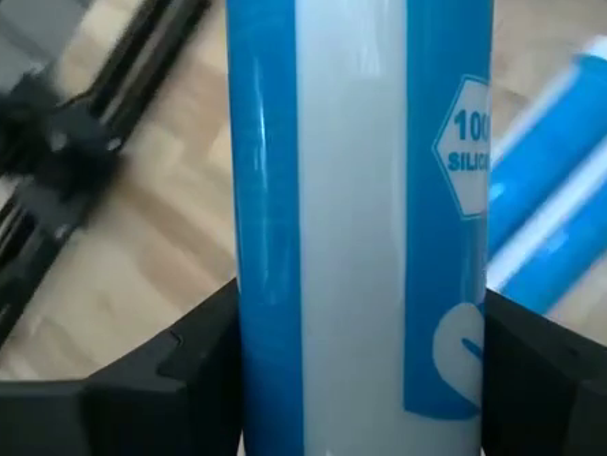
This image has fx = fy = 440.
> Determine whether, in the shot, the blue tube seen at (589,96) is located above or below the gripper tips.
In the shot, the blue tube seen at (589,96) is above the gripper tips.
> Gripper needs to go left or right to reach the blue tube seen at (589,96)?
Looks like right.
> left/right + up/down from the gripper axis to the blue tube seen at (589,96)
Go 0.162 meters right and 0.028 meters up.
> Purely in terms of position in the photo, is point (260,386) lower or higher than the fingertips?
Point (260,386) is lower in the photo.
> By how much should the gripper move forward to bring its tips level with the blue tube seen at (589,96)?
About 0.183 meters, forward only.
